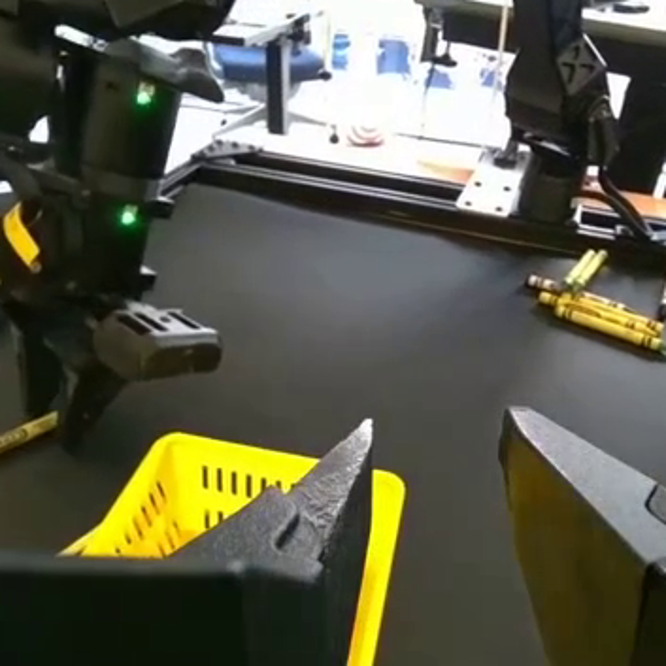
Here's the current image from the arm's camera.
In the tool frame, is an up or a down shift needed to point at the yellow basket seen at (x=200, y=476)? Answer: Down.
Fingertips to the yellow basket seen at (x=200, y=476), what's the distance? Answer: 199 mm.
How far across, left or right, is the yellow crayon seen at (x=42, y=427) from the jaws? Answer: 197 mm to the left.
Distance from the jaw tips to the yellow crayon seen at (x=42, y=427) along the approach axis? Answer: 211 mm.
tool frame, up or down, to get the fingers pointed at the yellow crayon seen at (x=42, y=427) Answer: Down.
